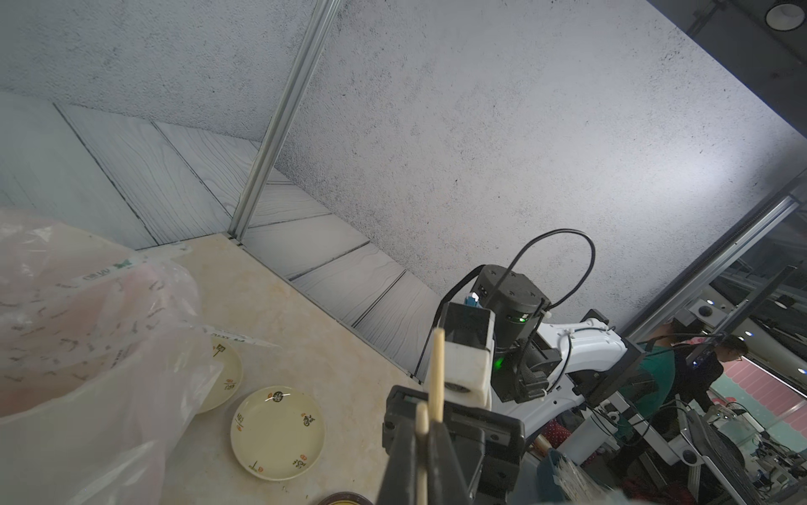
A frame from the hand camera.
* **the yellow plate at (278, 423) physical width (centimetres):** 14.9
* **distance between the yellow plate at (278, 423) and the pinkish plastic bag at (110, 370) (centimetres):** 33.9
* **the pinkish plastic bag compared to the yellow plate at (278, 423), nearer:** pinkish plastic bag
